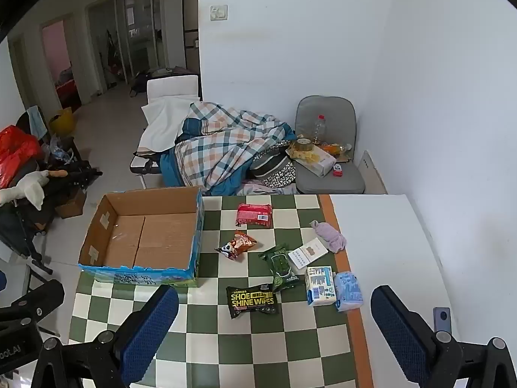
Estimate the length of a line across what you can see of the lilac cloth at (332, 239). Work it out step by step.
True size ~ 11.3 cm
Opposite edges: (315, 220), (342, 250)
Size in the image = sqrt((342 - 315)**2 + (250 - 220)**2) = 40 px
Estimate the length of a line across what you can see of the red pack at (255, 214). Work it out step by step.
True size ~ 10.2 cm
Opposite edges: (236, 213), (271, 216)
Size in the image = sqrt((271 - 236)**2 + (216 - 213)**2) = 35 px
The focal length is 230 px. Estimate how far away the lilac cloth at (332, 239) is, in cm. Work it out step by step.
Depth = focal length * true size / size in the image = 230 * 11.3 / 40 = 65.0 cm
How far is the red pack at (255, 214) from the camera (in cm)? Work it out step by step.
Depth = focal length * true size / size in the image = 230 * 10.2 / 35 = 67.0 cm
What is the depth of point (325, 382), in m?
0.42
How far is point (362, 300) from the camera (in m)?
0.51
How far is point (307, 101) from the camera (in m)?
1.19
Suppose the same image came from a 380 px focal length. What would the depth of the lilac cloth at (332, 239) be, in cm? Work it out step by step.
Depth = focal length * true size / size in the image = 380 * 11.3 / 40 = 107.3 cm
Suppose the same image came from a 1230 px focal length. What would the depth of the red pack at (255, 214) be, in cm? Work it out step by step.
Depth = focal length * true size / size in the image = 1230 * 10.2 / 35 = 358.5 cm
